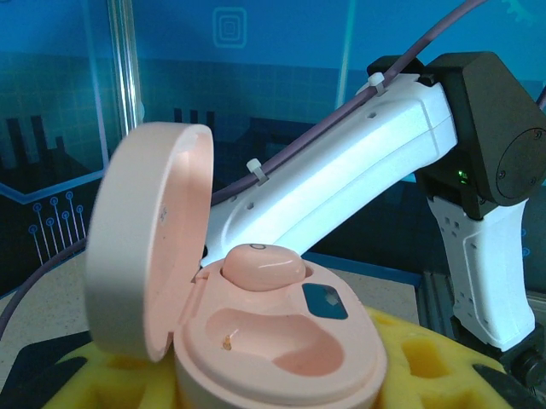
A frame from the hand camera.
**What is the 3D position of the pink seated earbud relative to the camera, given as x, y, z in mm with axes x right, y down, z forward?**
[-4, 17, 88]

